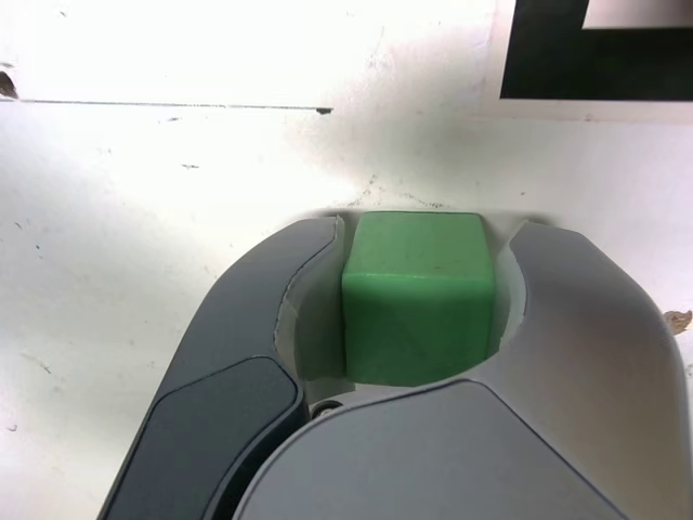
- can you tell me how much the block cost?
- no, i can't tell its price from a photo.
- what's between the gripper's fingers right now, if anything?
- there's a green cube between the gripper's fingers.
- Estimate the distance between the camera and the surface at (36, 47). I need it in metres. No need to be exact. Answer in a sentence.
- The range from the camera to the surface at (36, 47) is 0.13 m.
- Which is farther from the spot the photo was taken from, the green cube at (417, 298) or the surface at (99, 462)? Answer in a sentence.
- Between the green cube at (417, 298) and the surface at (99, 462), the one lying at greater depth is the surface at (99, 462).
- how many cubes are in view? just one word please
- one
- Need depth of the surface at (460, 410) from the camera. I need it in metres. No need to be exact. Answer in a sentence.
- The distance between the lens and the surface at (460, 410) is 0.06 m.
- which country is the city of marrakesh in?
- marrakesh is in morocco.
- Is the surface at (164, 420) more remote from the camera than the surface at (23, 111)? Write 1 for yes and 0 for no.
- 0
